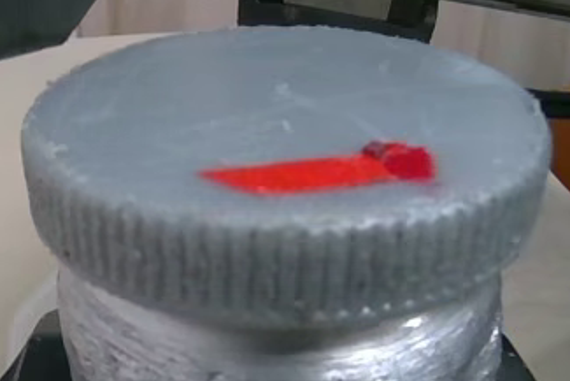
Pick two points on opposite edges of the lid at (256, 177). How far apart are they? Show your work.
Actual size ≈ 4.2 cm
Endpoints: (27, 177), (544, 177)
Size in the image = 544 - 27 = 517 px
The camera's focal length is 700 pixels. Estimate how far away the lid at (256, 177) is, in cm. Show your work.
Depth = focal length · actual size / size in the image = 700 · 4.2 / 517 = 5.7 cm
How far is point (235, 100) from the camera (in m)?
0.064
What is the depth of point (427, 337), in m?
0.055
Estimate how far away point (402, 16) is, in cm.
10.7
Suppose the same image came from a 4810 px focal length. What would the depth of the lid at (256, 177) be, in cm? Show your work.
Depth = focal length · actual size / size in the image = 4810 · 4.2 / 517 = 39.1 cm
